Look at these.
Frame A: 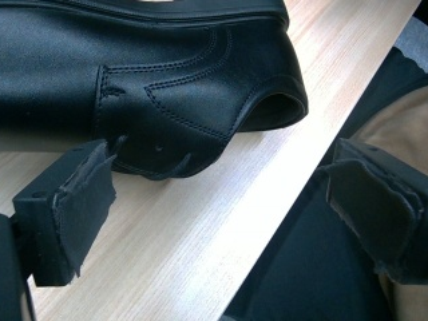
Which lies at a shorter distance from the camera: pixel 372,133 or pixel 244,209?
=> pixel 244,209
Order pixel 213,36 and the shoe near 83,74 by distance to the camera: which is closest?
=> shoe near 83,74
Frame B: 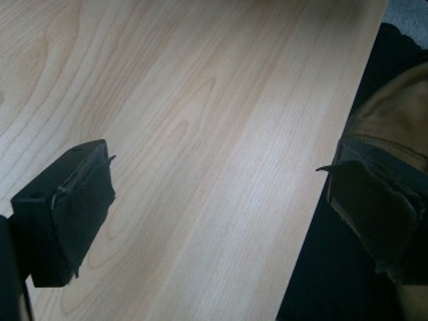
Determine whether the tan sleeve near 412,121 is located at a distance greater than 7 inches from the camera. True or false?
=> true
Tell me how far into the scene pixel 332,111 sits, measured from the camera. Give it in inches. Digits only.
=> 10.8
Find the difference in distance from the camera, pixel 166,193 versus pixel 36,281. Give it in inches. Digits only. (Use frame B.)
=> 5.5
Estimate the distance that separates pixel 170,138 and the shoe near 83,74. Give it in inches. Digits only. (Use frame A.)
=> 2.0
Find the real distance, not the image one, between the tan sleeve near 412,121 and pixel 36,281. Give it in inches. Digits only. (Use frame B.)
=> 14.3
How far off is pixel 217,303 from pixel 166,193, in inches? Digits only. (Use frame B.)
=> 3.3
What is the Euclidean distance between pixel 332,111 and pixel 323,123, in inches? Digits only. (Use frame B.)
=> 0.7
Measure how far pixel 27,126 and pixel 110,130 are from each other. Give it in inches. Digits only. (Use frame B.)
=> 2.2
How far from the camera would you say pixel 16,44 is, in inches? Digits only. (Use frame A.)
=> 4.7
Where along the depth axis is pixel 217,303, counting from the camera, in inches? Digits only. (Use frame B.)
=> 8.0
